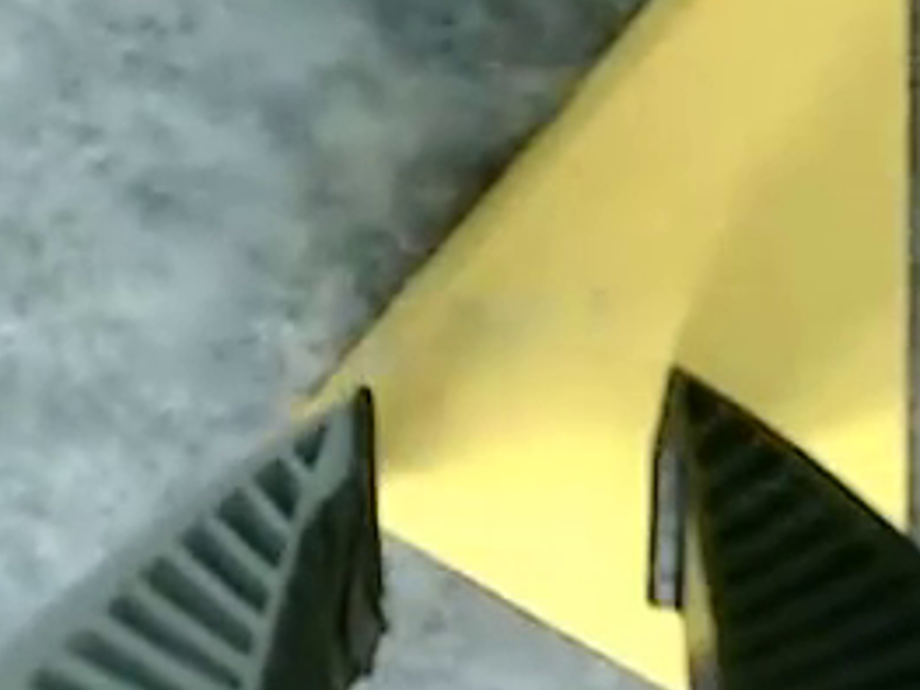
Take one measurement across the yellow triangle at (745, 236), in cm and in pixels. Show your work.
True size ≈ 3.9 cm
Opposite edges: (574, 91), (907, 375)
Size in pixels = √((907 - 574)² + (375 - 91)²) = 438 px
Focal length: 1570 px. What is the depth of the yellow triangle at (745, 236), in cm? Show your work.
Depth = focal length × true size / size in pixels = 1570 × 3.9 / 438 = 14.0 cm
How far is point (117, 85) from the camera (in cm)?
12.6
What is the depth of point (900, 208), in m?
0.130
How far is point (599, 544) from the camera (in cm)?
14.4
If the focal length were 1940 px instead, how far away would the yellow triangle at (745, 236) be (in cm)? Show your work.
Depth = focal length × true size / size in pixels = 1940 × 3.9 / 438 = 17.3 cm
